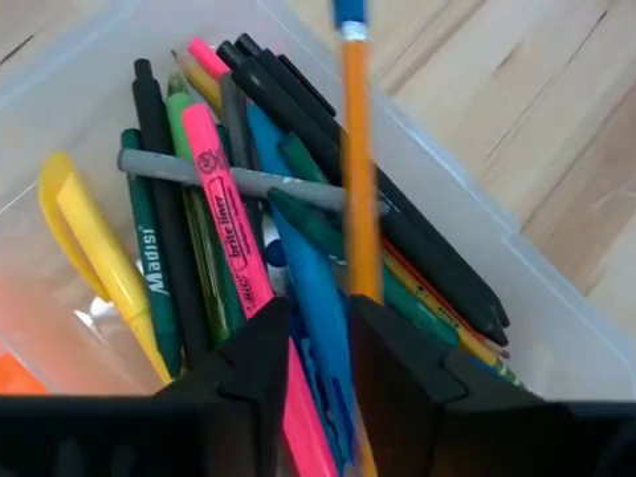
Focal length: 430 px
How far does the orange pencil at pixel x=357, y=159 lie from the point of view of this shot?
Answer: Around 12.8 centimeters.
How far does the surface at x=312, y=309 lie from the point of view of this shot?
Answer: Around 13.1 centimeters.
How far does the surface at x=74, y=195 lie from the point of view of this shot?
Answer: Around 13.6 centimeters.
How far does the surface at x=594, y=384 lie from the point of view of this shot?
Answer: Around 18.3 centimeters.
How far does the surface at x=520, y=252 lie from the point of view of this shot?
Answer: Around 18.7 centimeters.
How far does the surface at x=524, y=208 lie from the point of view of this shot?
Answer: Around 19.1 centimeters.
